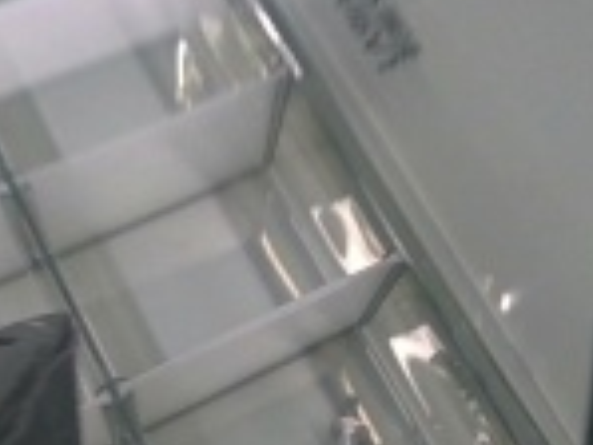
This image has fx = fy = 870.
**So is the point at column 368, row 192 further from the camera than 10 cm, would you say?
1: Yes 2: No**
1

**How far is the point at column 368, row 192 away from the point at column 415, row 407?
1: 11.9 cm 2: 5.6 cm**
2

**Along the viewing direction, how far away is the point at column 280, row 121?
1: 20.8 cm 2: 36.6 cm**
1

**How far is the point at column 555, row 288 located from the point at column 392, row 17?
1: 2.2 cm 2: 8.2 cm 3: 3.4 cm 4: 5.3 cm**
2

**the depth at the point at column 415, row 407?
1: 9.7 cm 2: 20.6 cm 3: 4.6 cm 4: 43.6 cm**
2

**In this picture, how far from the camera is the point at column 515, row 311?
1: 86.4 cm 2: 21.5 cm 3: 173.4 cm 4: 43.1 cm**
2

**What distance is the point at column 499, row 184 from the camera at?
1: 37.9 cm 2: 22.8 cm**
2

